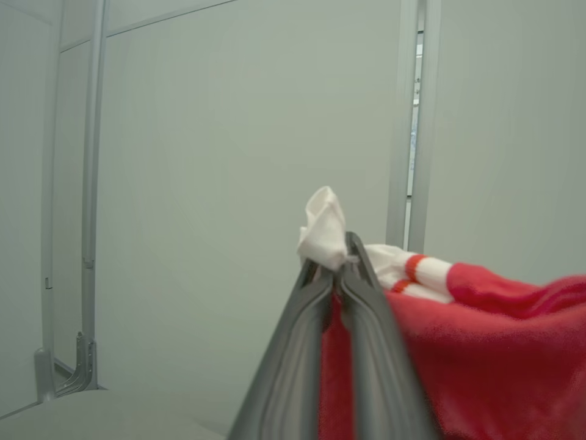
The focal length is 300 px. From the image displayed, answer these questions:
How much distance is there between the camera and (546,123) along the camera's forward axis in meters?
0.40

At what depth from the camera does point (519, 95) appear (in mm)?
413

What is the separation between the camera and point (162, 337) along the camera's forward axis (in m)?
0.78

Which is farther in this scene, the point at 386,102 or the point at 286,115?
the point at 286,115

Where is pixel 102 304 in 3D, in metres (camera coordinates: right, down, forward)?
(-0.519, 0.232, 0.874)

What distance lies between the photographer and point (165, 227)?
29.43 inches

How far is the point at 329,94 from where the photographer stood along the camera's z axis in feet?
1.80

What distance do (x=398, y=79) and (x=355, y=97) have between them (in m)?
0.08

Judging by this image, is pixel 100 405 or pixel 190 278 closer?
pixel 100 405

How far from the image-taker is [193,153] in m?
0.70

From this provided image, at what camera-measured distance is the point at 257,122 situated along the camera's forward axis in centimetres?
62.0

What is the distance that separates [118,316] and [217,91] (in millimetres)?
645

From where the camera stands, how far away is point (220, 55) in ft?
2.13

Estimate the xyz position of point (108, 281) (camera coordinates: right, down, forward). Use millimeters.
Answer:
(-492, 165, 855)

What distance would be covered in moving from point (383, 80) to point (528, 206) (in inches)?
12.29

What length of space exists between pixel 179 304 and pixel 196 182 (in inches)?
11.58

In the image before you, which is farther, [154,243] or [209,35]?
[154,243]
